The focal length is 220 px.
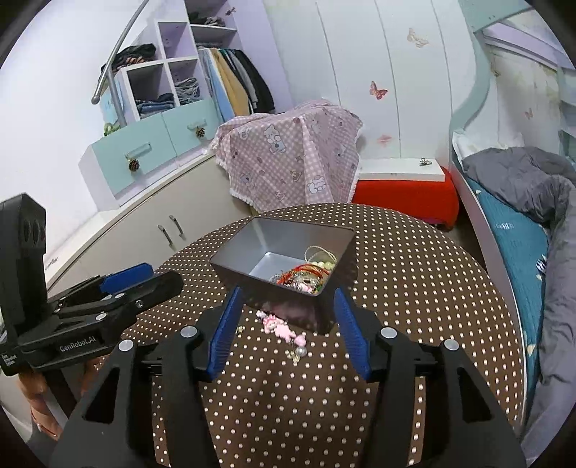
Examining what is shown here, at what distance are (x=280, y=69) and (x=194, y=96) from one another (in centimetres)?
63.1

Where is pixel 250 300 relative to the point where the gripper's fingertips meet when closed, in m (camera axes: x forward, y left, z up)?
(0.113, 0.042, -0.036)

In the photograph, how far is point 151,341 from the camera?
0.235 meters

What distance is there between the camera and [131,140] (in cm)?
68.1

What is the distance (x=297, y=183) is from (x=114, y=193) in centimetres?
77.6

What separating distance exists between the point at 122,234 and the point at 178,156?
1.536 feet

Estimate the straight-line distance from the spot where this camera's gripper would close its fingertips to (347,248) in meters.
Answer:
0.096

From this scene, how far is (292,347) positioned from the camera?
200 millimetres

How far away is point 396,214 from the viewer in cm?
32.6

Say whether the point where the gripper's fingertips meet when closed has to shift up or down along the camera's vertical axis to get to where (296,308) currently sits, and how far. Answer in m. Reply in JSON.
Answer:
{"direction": "down", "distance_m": 0.029}

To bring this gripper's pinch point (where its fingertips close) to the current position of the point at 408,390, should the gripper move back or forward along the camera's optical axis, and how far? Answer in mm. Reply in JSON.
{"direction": "back", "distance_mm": 84}

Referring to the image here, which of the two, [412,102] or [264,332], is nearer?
[264,332]

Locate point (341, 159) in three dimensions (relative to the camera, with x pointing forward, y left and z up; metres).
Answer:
(1.153, -0.294, 0.416)

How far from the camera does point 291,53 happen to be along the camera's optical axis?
45.45 inches

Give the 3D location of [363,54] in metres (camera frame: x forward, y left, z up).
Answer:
(1.003, -0.479, 1.140)

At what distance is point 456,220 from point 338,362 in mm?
1544

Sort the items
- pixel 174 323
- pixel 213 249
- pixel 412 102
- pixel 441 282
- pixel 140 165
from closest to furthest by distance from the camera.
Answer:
pixel 441 282
pixel 174 323
pixel 213 249
pixel 140 165
pixel 412 102

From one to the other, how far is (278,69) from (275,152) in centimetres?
80.7

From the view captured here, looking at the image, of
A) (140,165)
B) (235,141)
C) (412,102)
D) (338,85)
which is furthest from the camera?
(338,85)

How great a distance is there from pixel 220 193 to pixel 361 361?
1074 mm

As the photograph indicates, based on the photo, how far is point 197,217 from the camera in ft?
3.081

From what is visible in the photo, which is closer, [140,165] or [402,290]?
[402,290]

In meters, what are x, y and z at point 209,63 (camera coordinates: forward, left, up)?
(0.918, 0.437, 0.962)

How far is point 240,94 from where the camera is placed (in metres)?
1.085

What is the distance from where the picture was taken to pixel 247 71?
44.25 inches

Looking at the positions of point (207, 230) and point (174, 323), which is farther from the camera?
point (207, 230)

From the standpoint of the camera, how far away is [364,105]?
123.0cm
